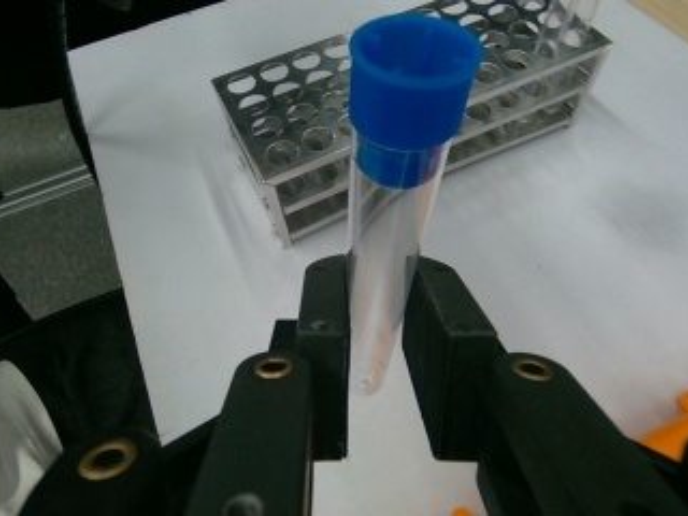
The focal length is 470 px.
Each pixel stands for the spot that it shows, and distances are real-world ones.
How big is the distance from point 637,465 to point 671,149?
14.91 inches

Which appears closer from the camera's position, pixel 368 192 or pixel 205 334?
pixel 368 192

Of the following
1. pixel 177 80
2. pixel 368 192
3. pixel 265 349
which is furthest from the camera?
pixel 177 80

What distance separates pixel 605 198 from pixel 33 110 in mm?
1733

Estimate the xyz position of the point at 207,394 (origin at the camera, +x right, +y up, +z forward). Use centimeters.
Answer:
(-8.2, -8.2, 27.5)

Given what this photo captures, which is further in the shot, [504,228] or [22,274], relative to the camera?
[22,274]

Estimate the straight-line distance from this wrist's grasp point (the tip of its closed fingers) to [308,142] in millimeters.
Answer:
190

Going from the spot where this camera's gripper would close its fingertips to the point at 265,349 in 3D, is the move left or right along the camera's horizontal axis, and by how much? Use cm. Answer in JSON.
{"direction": "left", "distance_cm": 5.4}

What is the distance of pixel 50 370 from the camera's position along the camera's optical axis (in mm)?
393

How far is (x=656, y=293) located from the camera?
292 millimetres

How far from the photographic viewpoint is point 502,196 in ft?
1.105

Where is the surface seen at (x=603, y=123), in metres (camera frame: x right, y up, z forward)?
(0.200, 0.104, 0.367)

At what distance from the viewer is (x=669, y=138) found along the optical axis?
0.356 meters

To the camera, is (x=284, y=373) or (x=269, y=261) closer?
(x=284, y=373)

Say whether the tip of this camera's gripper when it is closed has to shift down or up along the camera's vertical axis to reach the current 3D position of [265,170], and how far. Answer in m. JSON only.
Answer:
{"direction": "up", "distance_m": 0.059}

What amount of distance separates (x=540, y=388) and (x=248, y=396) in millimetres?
40

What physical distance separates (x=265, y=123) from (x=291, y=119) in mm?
16

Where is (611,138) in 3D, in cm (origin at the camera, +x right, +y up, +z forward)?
(20.2, 9.0, 35.9)

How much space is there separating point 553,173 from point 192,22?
379mm

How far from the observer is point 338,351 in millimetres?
74

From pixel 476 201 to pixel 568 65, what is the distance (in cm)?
10.3

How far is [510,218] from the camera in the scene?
0.327m

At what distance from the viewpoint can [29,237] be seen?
1.214 metres

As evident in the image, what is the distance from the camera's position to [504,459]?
6.7cm

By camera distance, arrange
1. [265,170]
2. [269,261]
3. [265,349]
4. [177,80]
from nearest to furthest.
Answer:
[265,170] < [265,349] < [269,261] < [177,80]

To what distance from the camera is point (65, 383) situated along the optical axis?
1.266ft

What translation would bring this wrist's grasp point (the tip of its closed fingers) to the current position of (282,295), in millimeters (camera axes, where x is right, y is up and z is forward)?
(-46, -16, 194)
